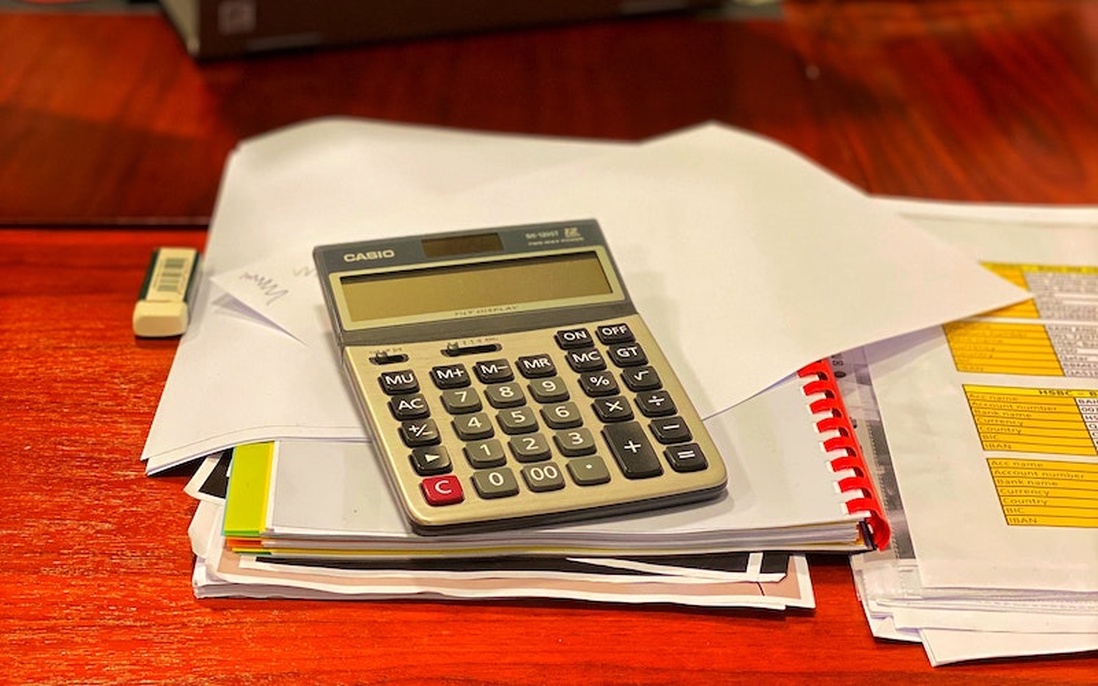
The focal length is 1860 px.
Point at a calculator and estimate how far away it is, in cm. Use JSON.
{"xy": [511, 380], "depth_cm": 91.8}
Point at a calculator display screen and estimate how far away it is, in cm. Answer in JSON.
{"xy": [475, 287], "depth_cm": 97.3}
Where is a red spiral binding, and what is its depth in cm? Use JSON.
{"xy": [846, 447], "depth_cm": 92.5}
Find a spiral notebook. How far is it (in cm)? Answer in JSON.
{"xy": [756, 504], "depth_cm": 89.5}
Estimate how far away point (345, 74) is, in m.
1.276
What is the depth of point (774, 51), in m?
1.338
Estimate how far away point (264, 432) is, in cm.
91.6
